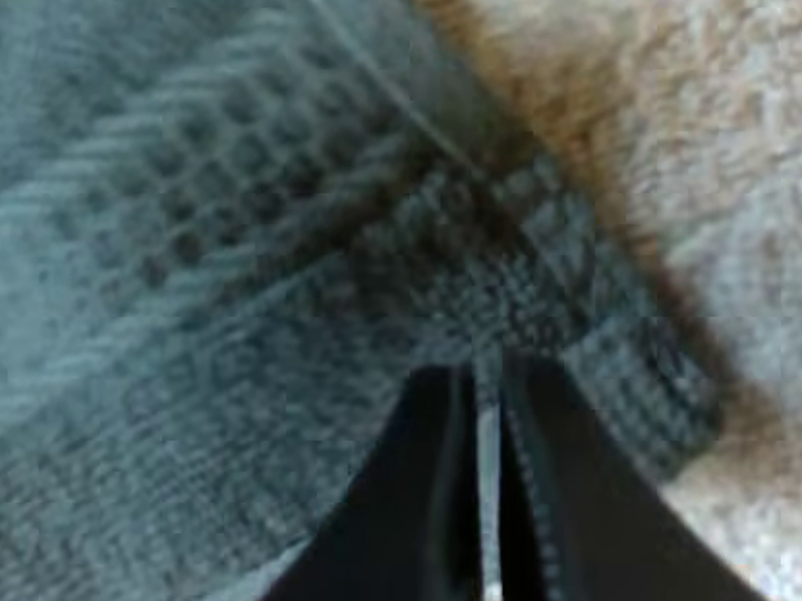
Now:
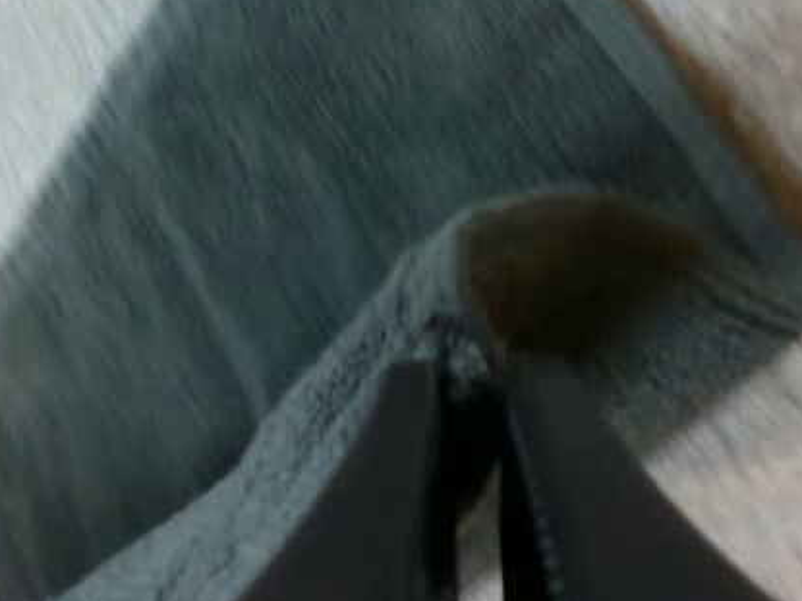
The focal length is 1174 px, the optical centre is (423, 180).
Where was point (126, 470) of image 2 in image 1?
out of view
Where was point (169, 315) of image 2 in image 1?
out of view
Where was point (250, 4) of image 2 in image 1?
out of view
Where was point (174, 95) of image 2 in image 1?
out of view
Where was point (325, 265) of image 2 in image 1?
out of view
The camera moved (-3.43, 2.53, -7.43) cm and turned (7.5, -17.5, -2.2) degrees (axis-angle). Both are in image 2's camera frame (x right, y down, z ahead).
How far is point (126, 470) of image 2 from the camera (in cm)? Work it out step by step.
Same point in image 1: out of view, so can't triangulate
Estimated depth ≈ 34.5 cm
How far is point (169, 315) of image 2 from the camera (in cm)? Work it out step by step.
Same point in image 1: out of view, so can't triangulate
Estimated depth ≈ 32.6 cm
